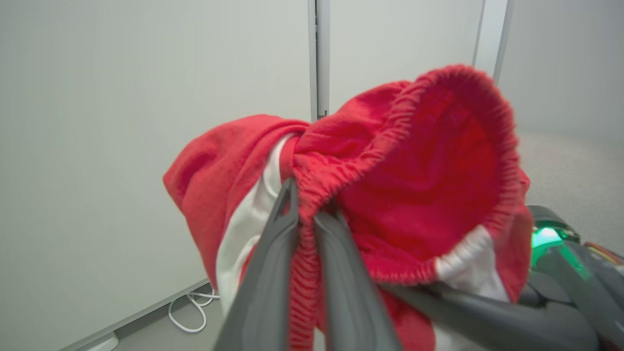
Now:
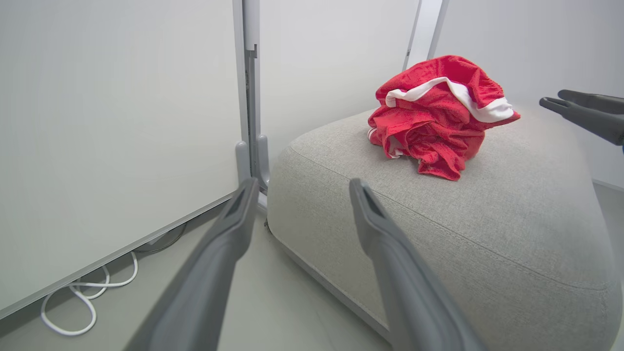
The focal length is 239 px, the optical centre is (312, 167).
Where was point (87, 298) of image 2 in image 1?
[200, 305]
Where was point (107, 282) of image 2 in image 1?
[213, 294]
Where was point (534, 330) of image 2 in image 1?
out of view
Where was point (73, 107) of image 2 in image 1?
hidden
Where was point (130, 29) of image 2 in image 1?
[246, 114]
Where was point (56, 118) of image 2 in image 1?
hidden
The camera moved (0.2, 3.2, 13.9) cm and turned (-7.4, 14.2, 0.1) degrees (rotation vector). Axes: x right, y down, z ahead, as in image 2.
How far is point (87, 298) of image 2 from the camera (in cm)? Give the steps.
Match in image 1: (200, 305)
Lens distortion: too large to triangulate
Estimated depth ≈ 51.1 cm
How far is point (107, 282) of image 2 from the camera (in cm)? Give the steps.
Match in image 1: (213, 294)
Lens distortion: too large to triangulate
Estimated depth ≈ 54.6 cm
